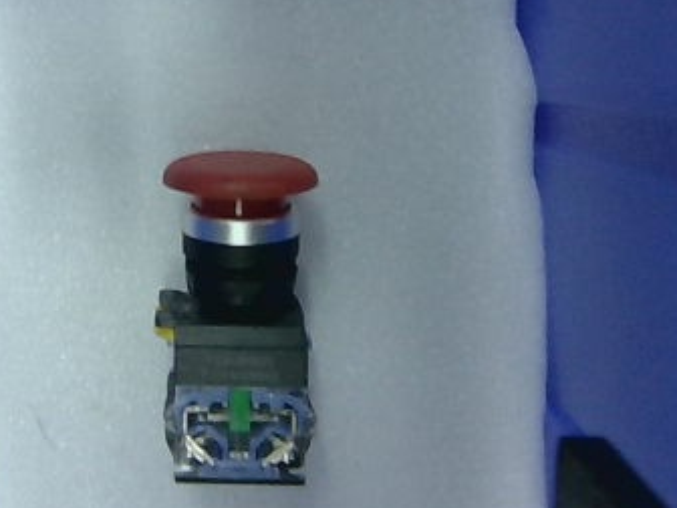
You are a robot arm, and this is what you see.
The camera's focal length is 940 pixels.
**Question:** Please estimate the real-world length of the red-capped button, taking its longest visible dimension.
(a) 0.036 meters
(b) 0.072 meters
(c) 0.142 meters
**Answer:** a

